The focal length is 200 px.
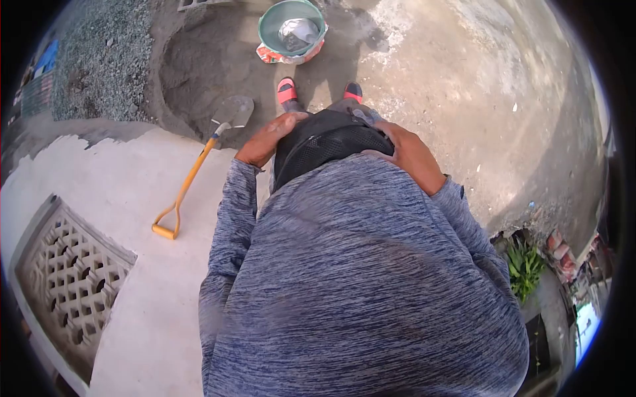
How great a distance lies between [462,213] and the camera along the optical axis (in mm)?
271

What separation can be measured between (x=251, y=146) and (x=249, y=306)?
265 mm

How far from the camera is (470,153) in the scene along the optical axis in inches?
49.05

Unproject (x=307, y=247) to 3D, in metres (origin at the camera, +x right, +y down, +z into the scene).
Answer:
(-0.004, 0.059, 0.266)

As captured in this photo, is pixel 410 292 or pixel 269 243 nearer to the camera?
pixel 410 292

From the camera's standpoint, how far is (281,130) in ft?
1.098

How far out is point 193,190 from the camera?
927 mm

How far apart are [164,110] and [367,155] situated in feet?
5.179

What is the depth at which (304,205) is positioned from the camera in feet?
1.095

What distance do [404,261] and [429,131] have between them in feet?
4.478

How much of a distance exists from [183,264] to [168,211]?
0.946ft

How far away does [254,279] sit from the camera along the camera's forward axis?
0.850ft

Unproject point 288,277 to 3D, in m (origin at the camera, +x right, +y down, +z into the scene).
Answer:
(-0.027, 0.093, 0.241)

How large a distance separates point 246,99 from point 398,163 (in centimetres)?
119.4

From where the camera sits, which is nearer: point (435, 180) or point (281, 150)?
point (435, 180)

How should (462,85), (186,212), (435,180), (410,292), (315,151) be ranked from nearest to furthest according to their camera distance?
(410,292)
(435,180)
(315,151)
(186,212)
(462,85)

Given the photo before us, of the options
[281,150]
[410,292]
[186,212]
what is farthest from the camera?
[186,212]

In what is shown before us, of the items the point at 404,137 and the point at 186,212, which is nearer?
the point at 404,137

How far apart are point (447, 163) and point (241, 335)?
5.674 feet

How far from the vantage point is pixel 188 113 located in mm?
1156

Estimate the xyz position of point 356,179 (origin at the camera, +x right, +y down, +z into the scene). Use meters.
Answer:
(0.072, -0.036, 0.312)

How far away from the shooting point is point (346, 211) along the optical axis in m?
0.286

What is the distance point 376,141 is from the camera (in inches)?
12.40
